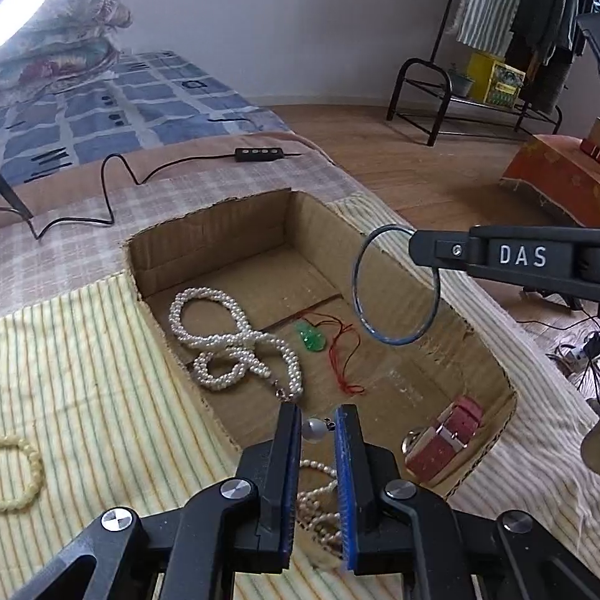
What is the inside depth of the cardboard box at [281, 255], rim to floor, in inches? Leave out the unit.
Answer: 2.2
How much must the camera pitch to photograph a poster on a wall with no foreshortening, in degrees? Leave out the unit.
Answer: 45
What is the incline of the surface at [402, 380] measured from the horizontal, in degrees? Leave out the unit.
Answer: 1
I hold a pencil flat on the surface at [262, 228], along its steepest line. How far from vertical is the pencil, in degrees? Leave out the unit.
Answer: 12
